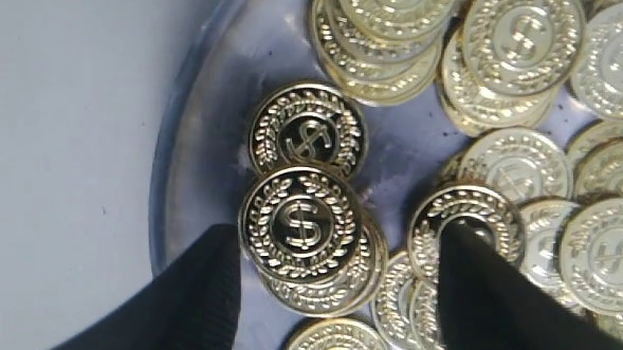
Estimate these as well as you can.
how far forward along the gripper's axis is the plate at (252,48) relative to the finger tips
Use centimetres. 3.4 centimetres.
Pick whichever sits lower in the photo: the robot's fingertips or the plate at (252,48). The robot's fingertips.
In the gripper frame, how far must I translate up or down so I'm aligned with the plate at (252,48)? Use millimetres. 42 millimetres up.
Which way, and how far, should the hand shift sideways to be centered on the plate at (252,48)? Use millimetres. 23 millimetres to the left.
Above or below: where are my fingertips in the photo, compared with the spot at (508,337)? Above.
